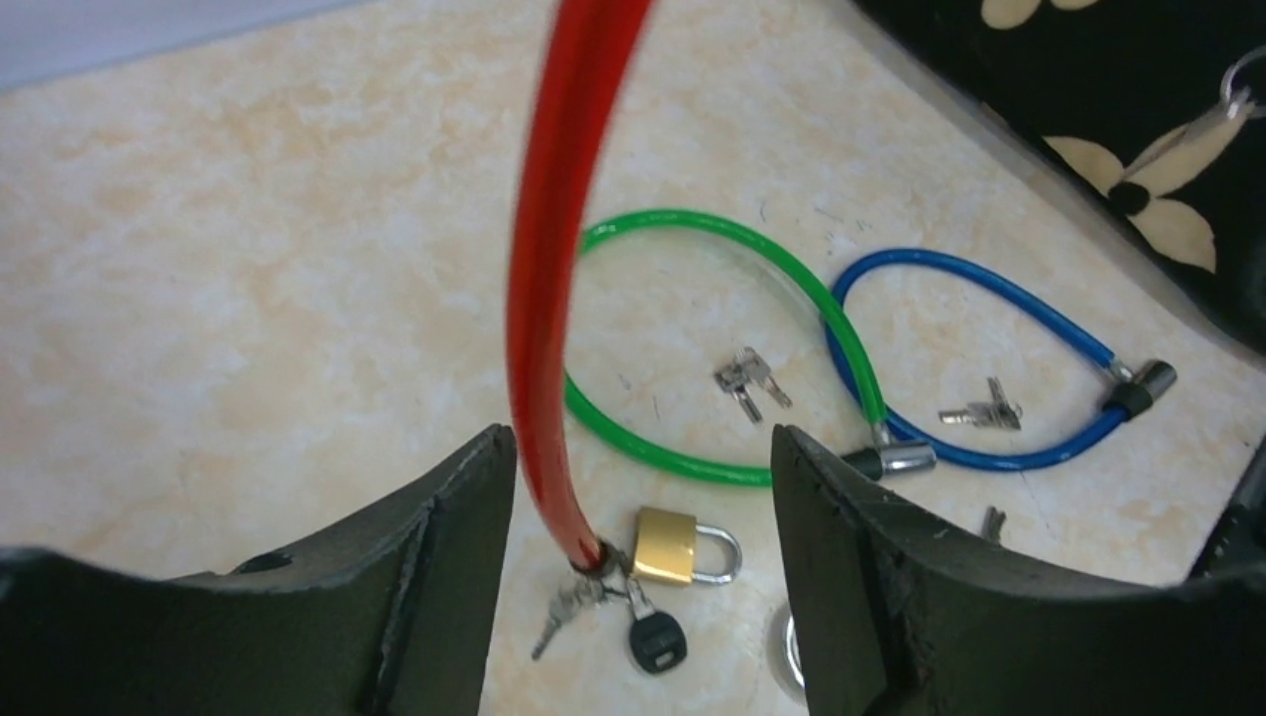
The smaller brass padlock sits 13.3 inches from the camera.
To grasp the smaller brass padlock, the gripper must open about 1.4 inches.
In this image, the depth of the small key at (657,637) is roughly 12.5 inches.
